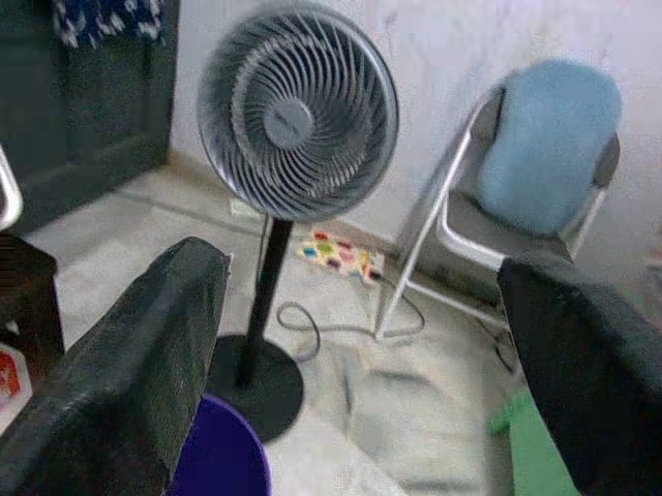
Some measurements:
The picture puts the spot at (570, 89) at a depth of 1083 millimeters.
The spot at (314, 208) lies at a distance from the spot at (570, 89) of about 910 millimeters.
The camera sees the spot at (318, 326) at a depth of 1176 millimeters.
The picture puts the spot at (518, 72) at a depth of 1148 millimeters.
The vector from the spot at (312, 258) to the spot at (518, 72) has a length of 824 millimeters.
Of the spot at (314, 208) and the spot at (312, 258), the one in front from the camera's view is the spot at (314, 208).
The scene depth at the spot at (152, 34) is 1143 millimeters.
